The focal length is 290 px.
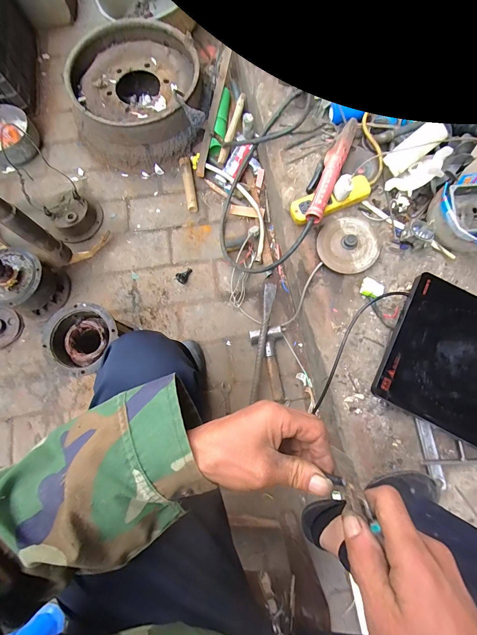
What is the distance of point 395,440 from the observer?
24.33 inches

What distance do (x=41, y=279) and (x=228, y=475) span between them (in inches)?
29.70

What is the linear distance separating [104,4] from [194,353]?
123.8 centimetres

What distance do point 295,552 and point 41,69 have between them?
1.60 metres

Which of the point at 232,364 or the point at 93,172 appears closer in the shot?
the point at 232,364

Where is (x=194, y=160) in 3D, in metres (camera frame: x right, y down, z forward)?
(-0.143, -0.508, 0.947)

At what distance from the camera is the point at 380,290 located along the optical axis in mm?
670

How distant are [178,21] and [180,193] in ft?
2.07

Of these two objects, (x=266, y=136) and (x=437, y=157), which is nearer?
(x=437, y=157)

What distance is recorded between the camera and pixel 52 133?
0.98 metres

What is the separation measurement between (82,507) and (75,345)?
1.635 ft

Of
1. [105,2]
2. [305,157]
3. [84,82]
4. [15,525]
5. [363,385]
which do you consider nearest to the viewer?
[15,525]

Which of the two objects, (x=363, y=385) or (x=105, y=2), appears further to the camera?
(x=105, y=2)

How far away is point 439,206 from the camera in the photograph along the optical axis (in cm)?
64.4

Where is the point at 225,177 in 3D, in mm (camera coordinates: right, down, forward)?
(-40, -438, 916)

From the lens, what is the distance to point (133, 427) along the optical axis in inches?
10.44

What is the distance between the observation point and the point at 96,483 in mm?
253

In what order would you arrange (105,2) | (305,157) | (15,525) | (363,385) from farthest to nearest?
(105,2) → (305,157) → (363,385) → (15,525)

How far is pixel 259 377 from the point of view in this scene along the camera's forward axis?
77.9 cm

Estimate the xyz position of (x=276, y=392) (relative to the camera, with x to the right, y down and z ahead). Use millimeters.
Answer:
(103, 201, 783)

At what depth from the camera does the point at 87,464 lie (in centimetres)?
25.4

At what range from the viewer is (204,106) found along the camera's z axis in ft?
3.01

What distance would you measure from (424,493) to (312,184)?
2.319ft
